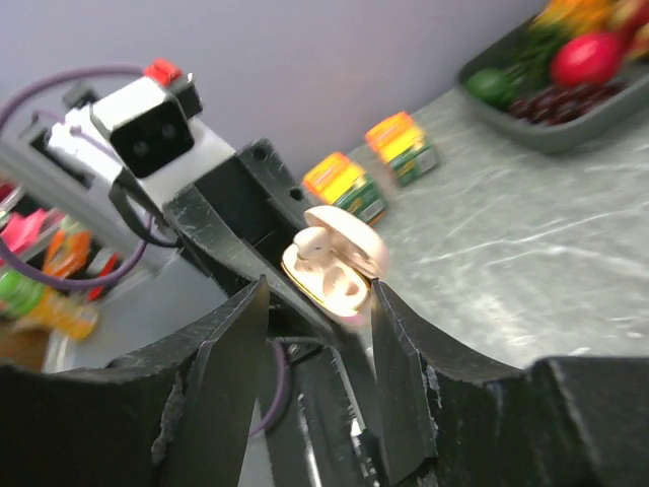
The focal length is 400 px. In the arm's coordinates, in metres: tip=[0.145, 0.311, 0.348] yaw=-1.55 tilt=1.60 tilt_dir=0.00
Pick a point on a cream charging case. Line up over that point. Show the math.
Cream charging case: at (337, 286)
Where the gripper would land: (488, 472)
Gap right in the image ~ -0.006 m
Gap up in the image ~ 0.022 m
Image right, in the arm's axes = (cos(yaw), sin(yaw)) = (cos(-1.55), sin(-1.55)) = (0.021, -1.000)
Image up, in the arm's axes = (-sin(yaw), cos(yaw)) = (1.000, 0.021)
Move = gap right * image right + gap up * image up = -0.006 * (0.021, -1.000) + 0.022 * (1.000, 0.021) = (0.022, 0.006) m
Goal = tip + move = (0.145, 0.311) + (0.022, 0.006) = (0.167, 0.317) m
Length of the move = sqrt(0.022**2 + 0.006**2) = 0.023 m
Lined up before the move (within 0.02 m)? 0.023 >= 0.02, so no
